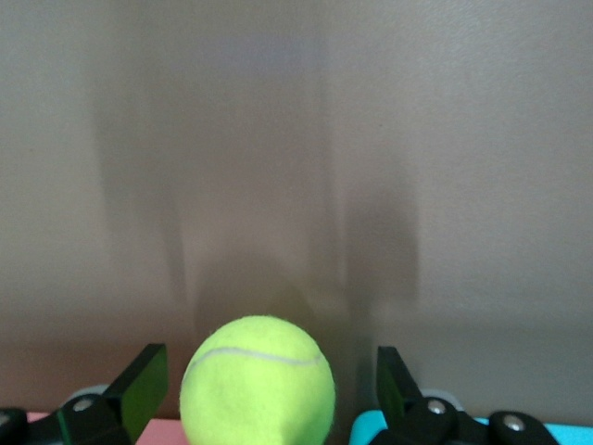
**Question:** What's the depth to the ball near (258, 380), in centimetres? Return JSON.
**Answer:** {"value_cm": 13.0}

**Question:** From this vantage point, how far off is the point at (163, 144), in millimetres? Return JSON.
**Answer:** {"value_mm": 174}

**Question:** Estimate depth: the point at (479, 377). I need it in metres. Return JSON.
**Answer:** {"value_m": 0.163}

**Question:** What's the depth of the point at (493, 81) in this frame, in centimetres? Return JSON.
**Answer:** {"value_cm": 14.6}

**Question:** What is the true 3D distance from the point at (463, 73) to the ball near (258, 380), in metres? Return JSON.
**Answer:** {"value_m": 0.146}

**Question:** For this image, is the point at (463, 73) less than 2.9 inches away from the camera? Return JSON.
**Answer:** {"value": false}

